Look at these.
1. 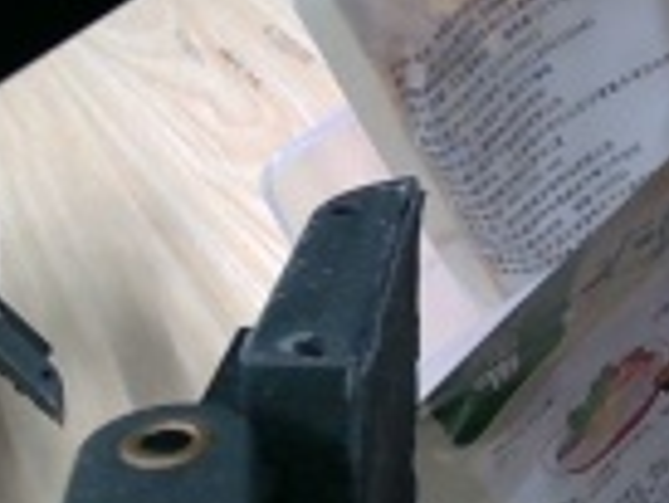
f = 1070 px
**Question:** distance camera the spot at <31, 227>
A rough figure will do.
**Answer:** Around 20 inches.

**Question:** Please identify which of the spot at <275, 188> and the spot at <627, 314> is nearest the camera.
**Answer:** The spot at <627, 314>.

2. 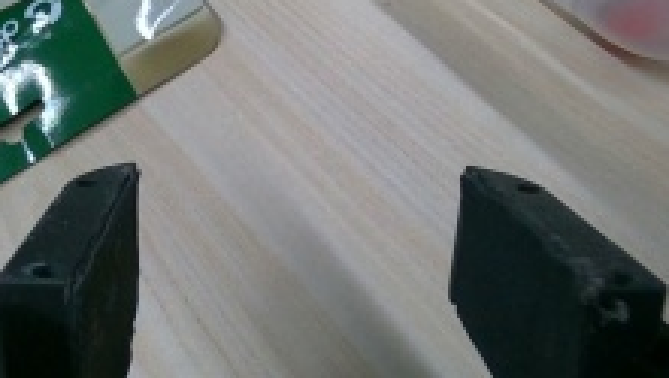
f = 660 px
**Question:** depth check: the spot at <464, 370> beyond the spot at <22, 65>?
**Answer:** No.

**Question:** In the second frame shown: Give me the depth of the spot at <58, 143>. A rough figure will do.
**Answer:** Around 7 inches.

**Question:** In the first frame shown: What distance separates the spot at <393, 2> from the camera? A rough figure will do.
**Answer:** Around 8 inches.

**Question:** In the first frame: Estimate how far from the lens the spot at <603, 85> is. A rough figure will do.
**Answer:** Around 10 inches.

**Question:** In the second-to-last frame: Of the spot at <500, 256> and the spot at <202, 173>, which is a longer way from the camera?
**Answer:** The spot at <202, 173>.

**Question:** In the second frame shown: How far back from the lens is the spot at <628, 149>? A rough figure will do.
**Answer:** Around 6 inches.

